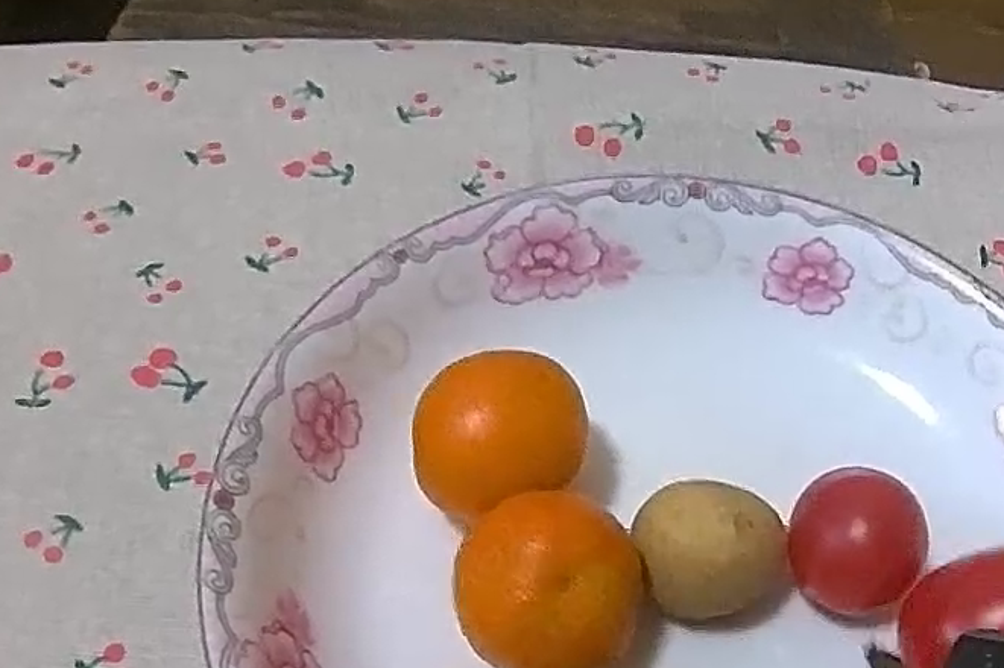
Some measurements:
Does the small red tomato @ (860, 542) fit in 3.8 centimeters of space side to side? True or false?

true

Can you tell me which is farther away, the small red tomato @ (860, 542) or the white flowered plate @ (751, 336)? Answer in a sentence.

Of the small red tomato @ (860, 542) and the white flowered plate @ (751, 336), the more distant from the viewpoint is the white flowered plate.

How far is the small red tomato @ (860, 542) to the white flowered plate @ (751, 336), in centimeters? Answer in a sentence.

Between the small red tomato @ (860, 542) and the white flowered plate @ (751, 336), the distance is 6.6 centimeters.

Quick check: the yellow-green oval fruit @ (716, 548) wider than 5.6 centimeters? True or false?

false

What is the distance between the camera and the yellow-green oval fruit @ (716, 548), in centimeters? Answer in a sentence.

Seen from the camera, the yellow-green oval fruit @ (716, 548) lies at a depth of 20.5 centimeters.

